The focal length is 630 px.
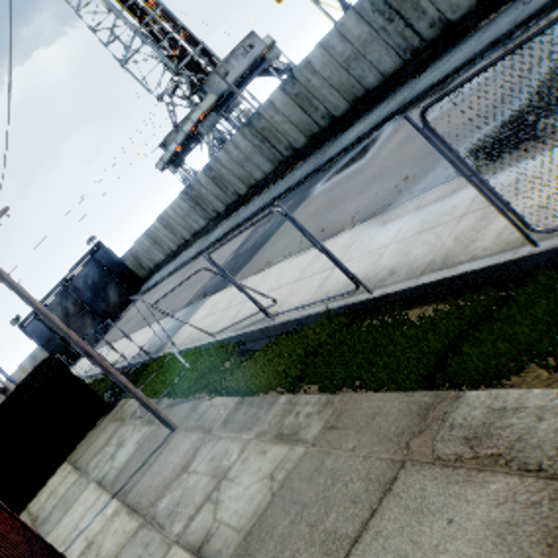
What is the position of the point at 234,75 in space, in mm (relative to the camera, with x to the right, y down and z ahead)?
(-3978, -16475, 51856)

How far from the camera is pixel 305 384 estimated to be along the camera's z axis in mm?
10476

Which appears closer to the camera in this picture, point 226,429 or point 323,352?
point 323,352

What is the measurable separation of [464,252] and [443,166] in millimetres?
5180

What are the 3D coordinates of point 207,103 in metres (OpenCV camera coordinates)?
(-6.05, -13.95, 50.32)

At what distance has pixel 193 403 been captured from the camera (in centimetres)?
1429

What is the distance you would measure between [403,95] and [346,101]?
479 cm

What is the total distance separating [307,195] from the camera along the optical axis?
24936 millimetres

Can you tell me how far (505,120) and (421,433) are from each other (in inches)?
331

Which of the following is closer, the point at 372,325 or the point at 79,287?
the point at 372,325

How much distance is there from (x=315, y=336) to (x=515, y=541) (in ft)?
21.4

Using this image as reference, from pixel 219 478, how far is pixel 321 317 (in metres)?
3.96

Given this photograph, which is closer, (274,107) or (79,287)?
(274,107)

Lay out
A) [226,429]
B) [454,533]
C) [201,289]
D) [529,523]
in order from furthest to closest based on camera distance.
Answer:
[201,289]
[226,429]
[454,533]
[529,523]

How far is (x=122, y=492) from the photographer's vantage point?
43.6ft

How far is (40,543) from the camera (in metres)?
10.2

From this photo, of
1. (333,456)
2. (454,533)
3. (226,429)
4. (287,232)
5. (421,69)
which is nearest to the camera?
(454,533)

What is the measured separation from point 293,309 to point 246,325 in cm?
311

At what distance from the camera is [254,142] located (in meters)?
33.8

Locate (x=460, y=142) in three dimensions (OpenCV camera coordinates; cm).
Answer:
(372, -289, 1448)

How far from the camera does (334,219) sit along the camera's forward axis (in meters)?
18.3

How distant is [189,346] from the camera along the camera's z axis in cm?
1961

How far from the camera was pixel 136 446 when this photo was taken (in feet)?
50.3
